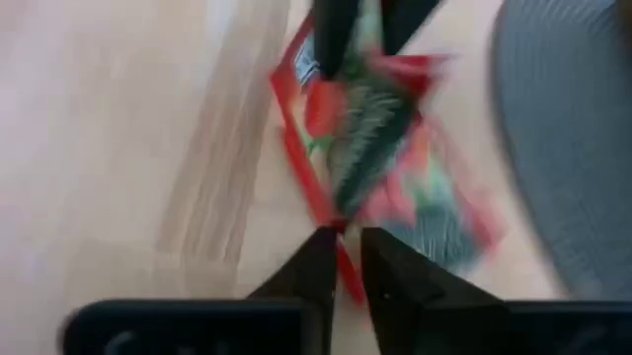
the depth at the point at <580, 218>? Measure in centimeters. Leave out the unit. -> 14.6
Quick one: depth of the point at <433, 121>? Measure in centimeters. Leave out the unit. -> 14.8
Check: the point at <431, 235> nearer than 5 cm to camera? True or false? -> false
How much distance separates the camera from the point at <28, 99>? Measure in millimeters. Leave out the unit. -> 111
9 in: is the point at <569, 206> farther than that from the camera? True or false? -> false
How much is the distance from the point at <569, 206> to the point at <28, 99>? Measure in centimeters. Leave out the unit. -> 22.6
